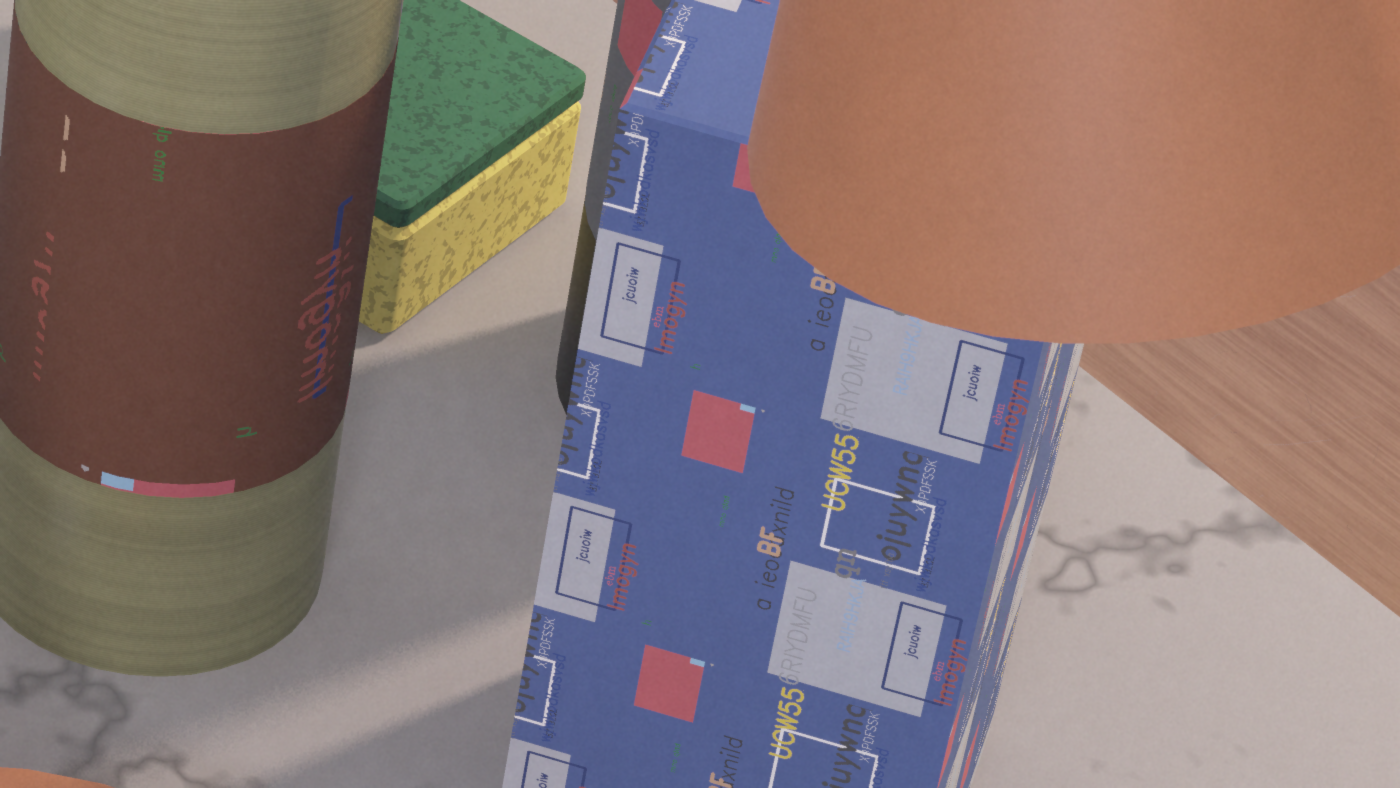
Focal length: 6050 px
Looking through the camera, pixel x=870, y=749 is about 900mm away.
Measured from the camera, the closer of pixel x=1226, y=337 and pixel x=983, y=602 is pixel x=983, y=602.
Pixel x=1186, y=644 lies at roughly 1039mm from the camera.
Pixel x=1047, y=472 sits 959mm from the camera.
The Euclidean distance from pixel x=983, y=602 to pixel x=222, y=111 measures 141mm.
